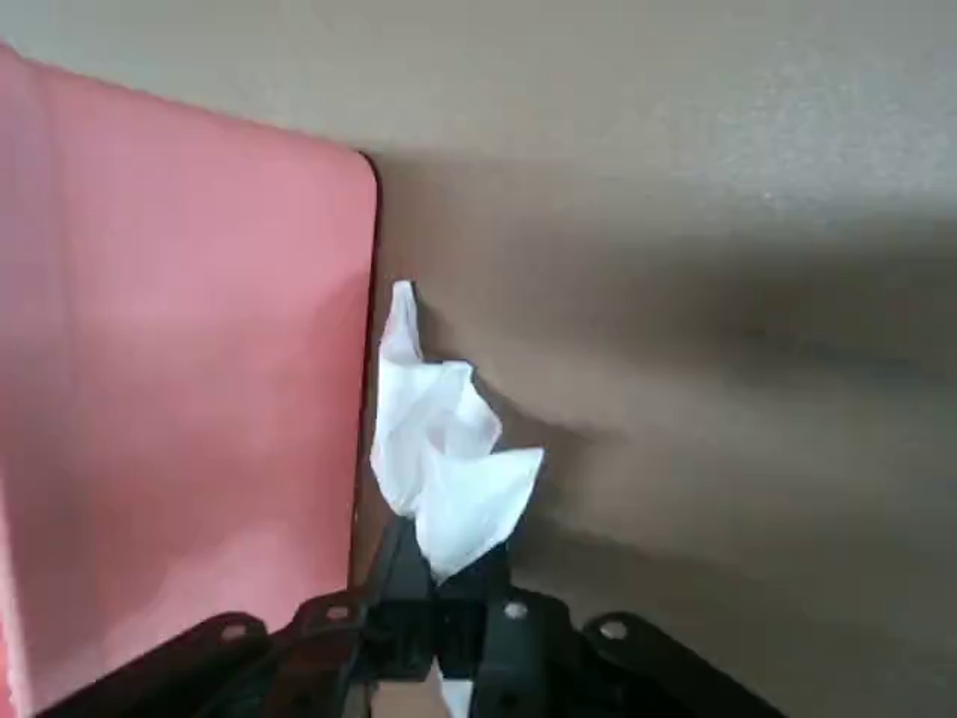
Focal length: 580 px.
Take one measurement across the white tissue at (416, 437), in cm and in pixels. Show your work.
Actual span ≈ 3.7 cm
Edges: (374, 471), (476, 390)
Apparent span = √((476 − 374)² + (471 − 390)²) = 130 px
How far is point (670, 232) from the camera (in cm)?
12.9
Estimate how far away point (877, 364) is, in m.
0.113
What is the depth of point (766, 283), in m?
0.120
